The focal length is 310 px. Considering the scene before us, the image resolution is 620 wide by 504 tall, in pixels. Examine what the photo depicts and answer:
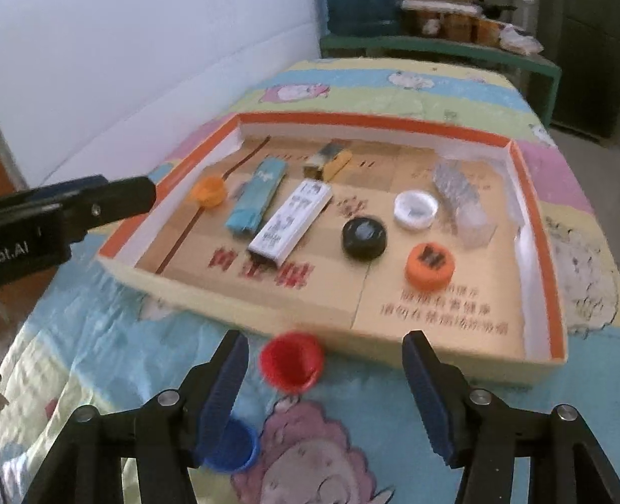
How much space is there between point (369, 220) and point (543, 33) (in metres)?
2.12

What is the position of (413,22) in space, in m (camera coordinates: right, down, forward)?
(0.327, -0.761, 0.775)

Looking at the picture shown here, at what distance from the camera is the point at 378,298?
0.18 metres

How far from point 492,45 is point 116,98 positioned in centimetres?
105.5

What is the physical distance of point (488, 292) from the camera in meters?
0.17

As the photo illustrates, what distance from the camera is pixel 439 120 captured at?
33.6cm

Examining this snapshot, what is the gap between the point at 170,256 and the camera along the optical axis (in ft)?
0.73

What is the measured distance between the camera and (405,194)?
215mm

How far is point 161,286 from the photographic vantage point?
0.17 m

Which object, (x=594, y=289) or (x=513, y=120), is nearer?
(x=594, y=289)

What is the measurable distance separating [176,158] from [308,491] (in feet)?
1.18

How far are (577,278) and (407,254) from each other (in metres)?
0.13

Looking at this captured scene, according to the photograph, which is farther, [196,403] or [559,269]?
[559,269]

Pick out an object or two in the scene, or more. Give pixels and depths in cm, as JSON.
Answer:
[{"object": "shallow orange-rimmed cardboard tray", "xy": [541, 232], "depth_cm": 15.9}, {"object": "round red plastic cap", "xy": [292, 359], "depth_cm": 14.7}, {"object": "round blue plastic cap", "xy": [232, 446], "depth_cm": 12.7}]

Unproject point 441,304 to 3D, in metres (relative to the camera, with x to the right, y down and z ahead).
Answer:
(0.077, 0.031, 0.168)

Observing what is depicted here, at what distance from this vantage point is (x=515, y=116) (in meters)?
0.35

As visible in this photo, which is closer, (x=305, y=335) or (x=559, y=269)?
(x=305, y=335)

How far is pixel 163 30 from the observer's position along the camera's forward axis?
0.30 meters
